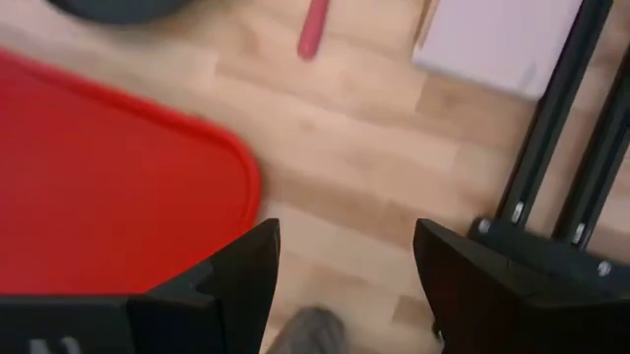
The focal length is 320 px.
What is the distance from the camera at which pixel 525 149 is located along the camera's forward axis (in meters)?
0.297

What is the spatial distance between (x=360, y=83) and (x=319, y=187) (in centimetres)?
11.5

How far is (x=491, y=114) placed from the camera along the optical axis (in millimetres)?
310

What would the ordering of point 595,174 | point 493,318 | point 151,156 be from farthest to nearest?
point 151,156, point 595,174, point 493,318

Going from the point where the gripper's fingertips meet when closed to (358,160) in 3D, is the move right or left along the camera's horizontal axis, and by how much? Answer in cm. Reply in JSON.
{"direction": "right", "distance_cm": 2.9}

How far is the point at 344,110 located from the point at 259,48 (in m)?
0.111

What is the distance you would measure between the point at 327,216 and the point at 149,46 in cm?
27.1

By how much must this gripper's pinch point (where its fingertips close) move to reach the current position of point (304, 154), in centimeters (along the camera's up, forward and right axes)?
(4.2, 22.4, -2.7)

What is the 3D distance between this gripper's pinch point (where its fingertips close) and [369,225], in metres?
0.225

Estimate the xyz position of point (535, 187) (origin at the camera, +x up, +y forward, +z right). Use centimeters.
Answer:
(-0.9, 29.4, 20.1)

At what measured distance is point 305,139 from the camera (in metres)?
0.332

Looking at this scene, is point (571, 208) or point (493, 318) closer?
point (493, 318)

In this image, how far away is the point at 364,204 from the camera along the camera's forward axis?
1.075 feet

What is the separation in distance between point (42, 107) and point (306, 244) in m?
0.344

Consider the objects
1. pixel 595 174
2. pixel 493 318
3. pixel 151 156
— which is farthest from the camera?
pixel 151 156

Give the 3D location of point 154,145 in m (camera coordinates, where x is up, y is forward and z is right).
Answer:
(0.036, 0.349, -0.184)

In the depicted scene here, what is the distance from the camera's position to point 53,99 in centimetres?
36.1

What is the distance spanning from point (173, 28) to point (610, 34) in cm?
43.0

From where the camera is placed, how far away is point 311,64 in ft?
1.076

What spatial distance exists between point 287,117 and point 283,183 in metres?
0.069

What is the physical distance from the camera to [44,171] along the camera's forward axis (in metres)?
0.367

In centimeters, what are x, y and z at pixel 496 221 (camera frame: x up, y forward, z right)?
(-4.1, 29.1, 16.3)

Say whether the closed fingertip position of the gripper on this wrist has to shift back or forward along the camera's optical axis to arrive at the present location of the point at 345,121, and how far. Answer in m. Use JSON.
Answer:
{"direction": "forward", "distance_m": 0.218}

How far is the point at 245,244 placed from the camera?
0.081 meters

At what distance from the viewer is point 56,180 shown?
36.6 centimetres

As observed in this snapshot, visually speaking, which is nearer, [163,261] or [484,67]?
[484,67]
